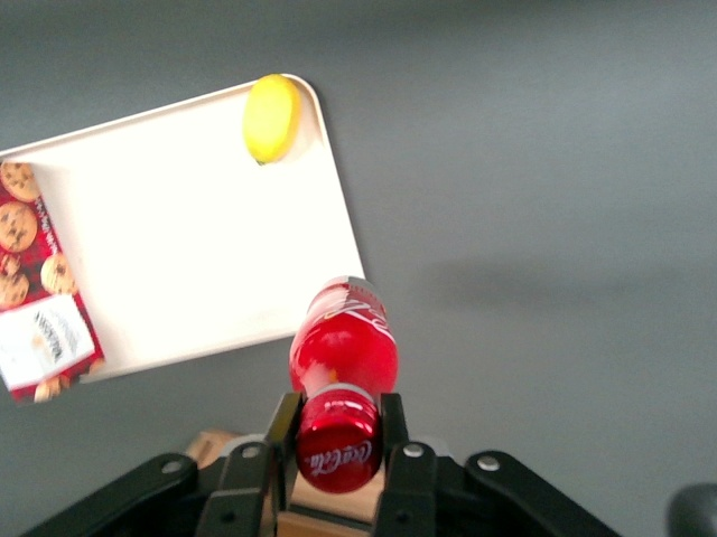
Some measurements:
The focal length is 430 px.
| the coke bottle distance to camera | 0.163 m |
